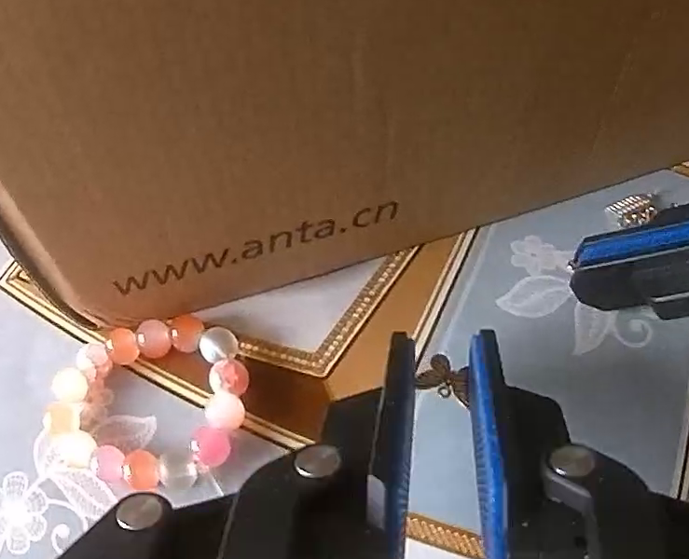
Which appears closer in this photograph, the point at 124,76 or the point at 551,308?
the point at 124,76

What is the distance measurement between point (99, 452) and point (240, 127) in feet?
0.279

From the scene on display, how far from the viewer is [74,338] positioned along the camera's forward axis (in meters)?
0.154

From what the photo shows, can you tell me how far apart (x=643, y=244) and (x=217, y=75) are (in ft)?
0.350

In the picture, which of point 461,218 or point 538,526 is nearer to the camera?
point 538,526

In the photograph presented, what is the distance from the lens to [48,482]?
129 mm

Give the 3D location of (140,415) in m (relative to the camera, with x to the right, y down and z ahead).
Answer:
(-0.054, 0.036, 0.140)

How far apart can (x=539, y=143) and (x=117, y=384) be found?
0.130 meters

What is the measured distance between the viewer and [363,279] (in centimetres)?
16.0

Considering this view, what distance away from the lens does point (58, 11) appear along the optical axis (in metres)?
0.076

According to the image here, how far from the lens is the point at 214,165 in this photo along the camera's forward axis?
0.115 m

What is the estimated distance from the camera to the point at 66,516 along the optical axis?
0.408 feet

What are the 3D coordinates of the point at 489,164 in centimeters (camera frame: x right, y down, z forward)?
(3.7, -3.0, 14.2)

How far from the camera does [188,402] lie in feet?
0.466

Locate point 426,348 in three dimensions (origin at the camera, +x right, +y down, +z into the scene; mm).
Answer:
(21, 18, 147)

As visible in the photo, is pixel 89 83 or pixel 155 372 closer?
pixel 89 83

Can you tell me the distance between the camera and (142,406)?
5.58 inches

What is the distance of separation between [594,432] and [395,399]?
6.3 cm

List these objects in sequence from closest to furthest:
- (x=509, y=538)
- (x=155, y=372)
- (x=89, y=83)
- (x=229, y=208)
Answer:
(x=509, y=538) < (x=89, y=83) < (x=229, y=208) < (x=155, y=372)

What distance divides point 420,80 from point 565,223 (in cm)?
8.0

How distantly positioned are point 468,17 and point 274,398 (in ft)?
0.326

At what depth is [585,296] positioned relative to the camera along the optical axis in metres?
0.146

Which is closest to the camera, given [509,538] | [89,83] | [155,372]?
[509,538]
